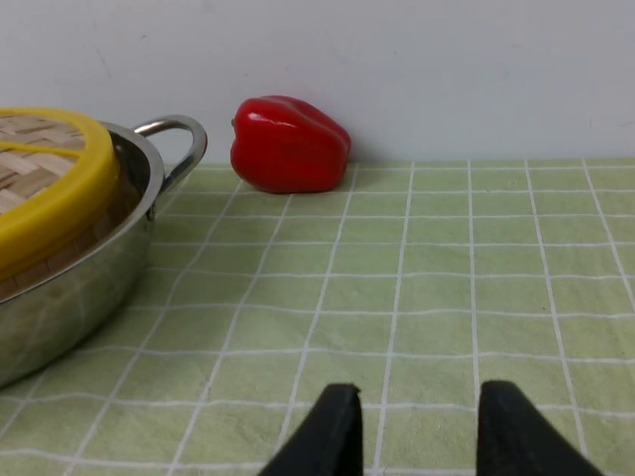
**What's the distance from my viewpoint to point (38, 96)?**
22.5 inches.

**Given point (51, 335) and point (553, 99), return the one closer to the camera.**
Point (51, 335).

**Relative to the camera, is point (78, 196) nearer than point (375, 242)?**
Yep.

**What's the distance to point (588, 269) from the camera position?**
15.5 inches.

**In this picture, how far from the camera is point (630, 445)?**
11.0 inches.

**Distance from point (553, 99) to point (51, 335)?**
14.7 inches.

